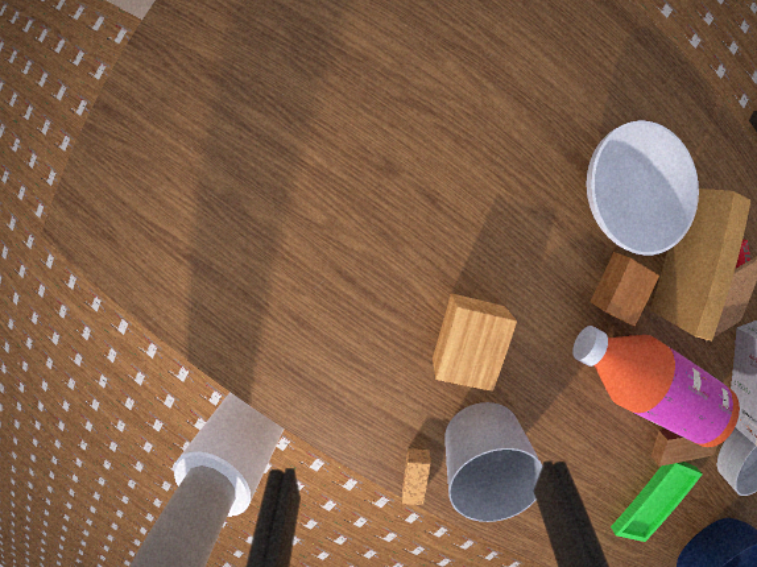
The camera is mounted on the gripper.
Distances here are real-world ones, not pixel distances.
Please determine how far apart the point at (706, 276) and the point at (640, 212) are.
roughly 7.9 centimeters
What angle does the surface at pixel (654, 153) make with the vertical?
roughly 39°
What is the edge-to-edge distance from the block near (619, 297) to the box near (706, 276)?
roughly 2.4 centimeters
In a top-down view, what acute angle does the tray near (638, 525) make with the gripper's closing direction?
roughly 65°
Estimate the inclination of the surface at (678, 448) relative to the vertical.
roughly 90°
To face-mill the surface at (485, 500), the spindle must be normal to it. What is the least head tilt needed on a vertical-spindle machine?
roughly 88°
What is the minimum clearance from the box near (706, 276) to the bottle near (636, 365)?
roughly 1.9 centimeters
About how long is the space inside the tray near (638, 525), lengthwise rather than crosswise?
roughly 10.1 centimeters
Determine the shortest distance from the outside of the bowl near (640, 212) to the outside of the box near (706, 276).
roughly 1.3 centimeters
